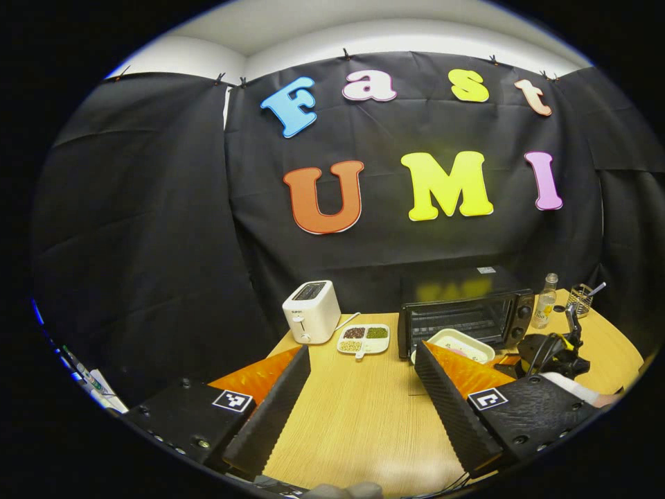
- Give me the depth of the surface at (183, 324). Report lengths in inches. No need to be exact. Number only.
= 24
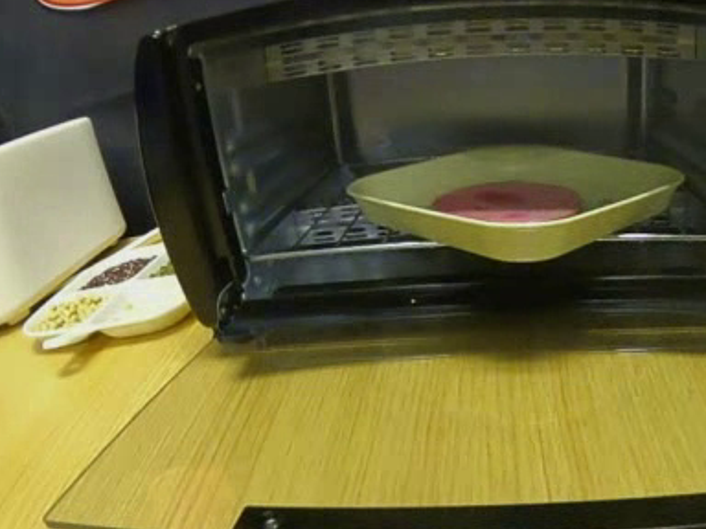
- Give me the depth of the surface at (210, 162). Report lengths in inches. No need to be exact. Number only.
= 11
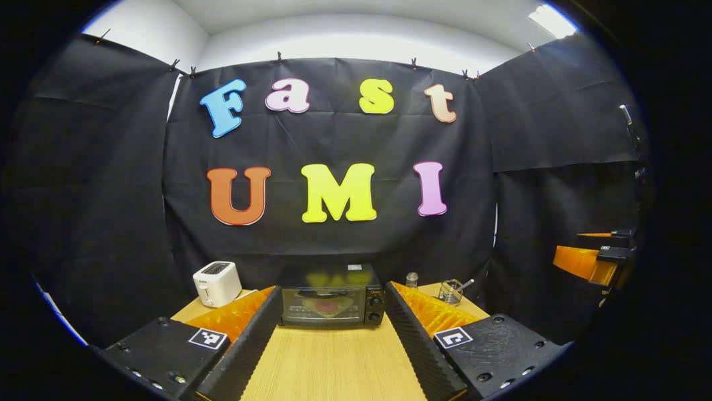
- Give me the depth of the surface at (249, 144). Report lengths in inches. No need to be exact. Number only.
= 35
